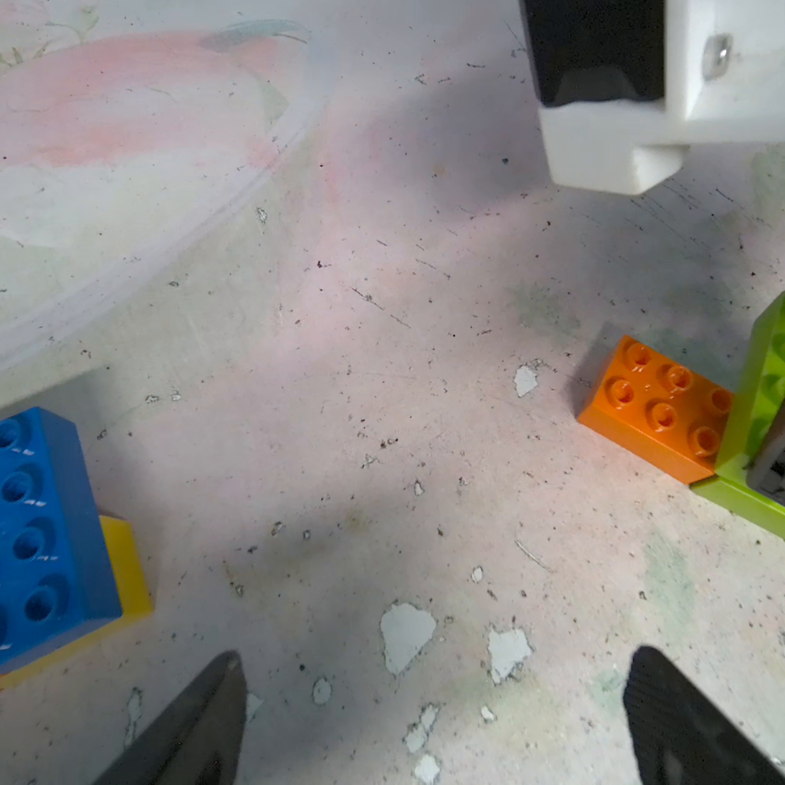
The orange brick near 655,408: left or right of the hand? Confirmed: right.
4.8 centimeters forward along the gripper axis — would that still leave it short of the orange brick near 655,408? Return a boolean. true
